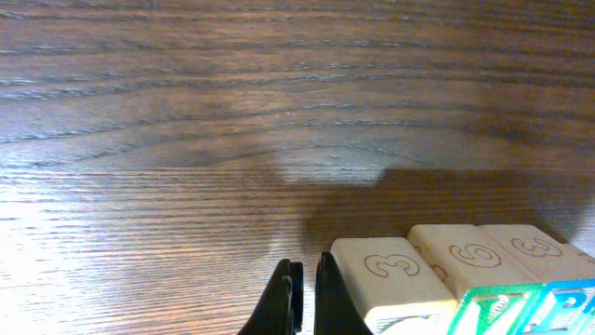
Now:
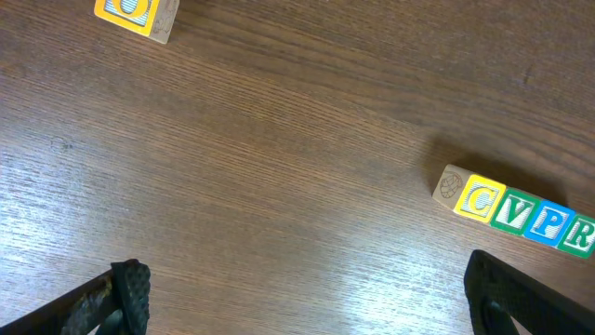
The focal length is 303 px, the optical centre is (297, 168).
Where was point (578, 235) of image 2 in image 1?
out of view
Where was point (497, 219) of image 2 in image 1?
out of view
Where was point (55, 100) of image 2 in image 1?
out of view
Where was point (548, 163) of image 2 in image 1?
[535, 148]
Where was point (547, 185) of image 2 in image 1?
[535, 188]
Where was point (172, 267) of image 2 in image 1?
out of view
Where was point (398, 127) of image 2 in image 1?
[153, 183]
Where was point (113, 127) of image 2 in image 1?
out of view
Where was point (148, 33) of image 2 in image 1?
out of view
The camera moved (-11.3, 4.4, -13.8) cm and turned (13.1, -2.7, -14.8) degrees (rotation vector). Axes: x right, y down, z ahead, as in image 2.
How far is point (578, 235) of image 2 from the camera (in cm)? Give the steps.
In image 1: out of view, so can't triangulate
Depth ≈ 22.1 cm
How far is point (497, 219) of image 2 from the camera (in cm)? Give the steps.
In image 1: out of view, so can't triangulate
Depth ≈ 21.3 cm
